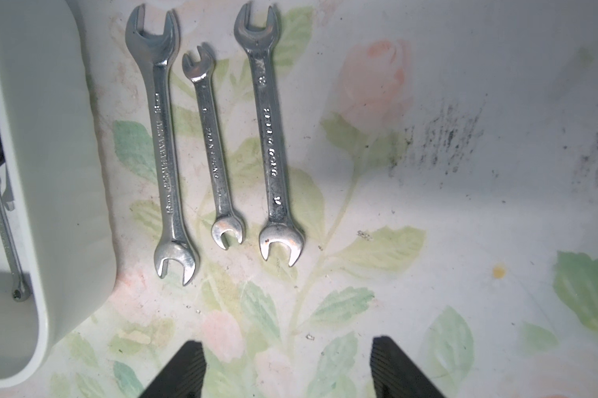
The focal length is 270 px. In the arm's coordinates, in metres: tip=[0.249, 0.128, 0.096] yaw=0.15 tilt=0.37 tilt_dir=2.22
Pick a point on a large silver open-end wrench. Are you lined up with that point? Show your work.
Large silver open-end wrench: at (257, 42)
Where the gripper would land: (303, 256)
Offset right in the picture ≈ -0.030 m
Offset up in the picture ≈ 0.127 m
Picture right, in the arm's axes = (cos(yaw), sin(yaw)) = (cos(0.15), sin(0.15)) = (0.989, 0.149)
Picture up, in the arm's axes = (-sin(yaw), cos(yaw)) = (-0.149, 0.989)
Move = offset right · picture right + offset up · picture up = -0.030 · (0.989, 0.149) + 0.127 · (-0.149, 0.989) = (-0.049, 0.121) m
Goal = tip + move = (0.249, 0.128) + (-0.049, 0.121) = (0.200, 0.249) m
Length of the move = √((-0.049)² + 0.121²) = 0.131 m
Lined up (within 0.02 m)? 0.131 ≥ 0.02, so no
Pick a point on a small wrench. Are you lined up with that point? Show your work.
Small wrench: at (199, 71)
Where the gripper would land: (303, 256)
Offset right in the picture ≈ -0.068 m
Offset up in the picture ≈ 0.112 m
Picture right, in the arm's axes = (cos(yaw), sin(yaw)) = (cos(0.15), sin(0.15)) = (0.989, 0.149)
Picture up, in the arm's axes = (-sin(yaw), cos(yaw)) = (-0.149, 0.989)
Move = offset right · picture right + offset up · picture up = -0.068 · (0.989, 0.149) + 0.112 · (-0.149, 0.989) = (-0.084, 0.101) m
Goal = tip + move = (0.249, 0.128) + (-0.084, 0.101) = (0.165, 0.229) m
Length of the move = √((-0.084)² + 0.101²) = 0.131 m
Lined up (within 0.02 m)? 0.131 ≥ 0.02, so no
